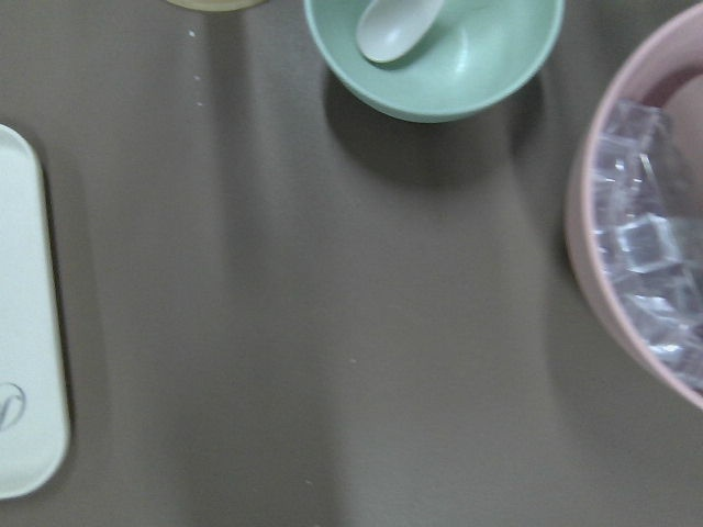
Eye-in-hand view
Question: How far away does the spot at pixel (494, 161) sit from the point where this was shot? Roughly is fine.
Answer: 12 in

Question: How far away does the spot at pixel (21, 292) sit from the point where this was shot? Roughly is fine.
Answer: 12 in

Question: How far away does the spot at pixel (503, 121) sit from the point where this was shot? Roughly is fine.
Answer: 12 in

Question: How far away does the spot at pixel (12, 47) sit from the point where this was shot? Roughly is fine.
Answer: 13 in

Question: How far away does the spot at pixel (601, 177) sit from the point where this was shot? Roughly is fine.
Answer: 10 in

Question: How far away does the spot at pixel (84, 66) sit from the point where this was shot? Roughly is fine.
Answer: 13 in

Question: What's the depth of the spot at pixel (525, 201) in this frame? Roughly is fine.
Answer: 12 in

